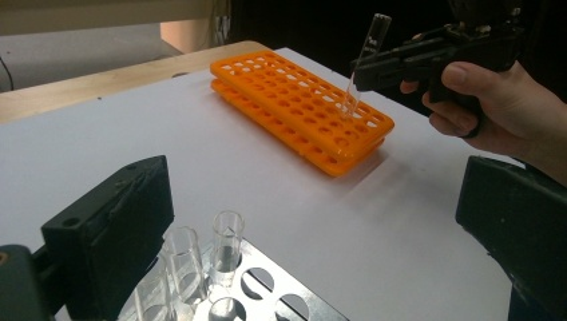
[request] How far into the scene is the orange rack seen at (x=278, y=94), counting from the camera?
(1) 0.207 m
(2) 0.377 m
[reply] (2) 0.377 m
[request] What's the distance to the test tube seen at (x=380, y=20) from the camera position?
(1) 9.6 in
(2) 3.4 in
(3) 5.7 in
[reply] (1) 9.6 in
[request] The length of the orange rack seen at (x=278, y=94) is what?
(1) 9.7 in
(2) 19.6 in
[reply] (1) 9.7 in
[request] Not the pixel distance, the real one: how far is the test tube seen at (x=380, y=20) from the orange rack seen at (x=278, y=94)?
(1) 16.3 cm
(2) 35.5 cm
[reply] (1) 16.3 cm
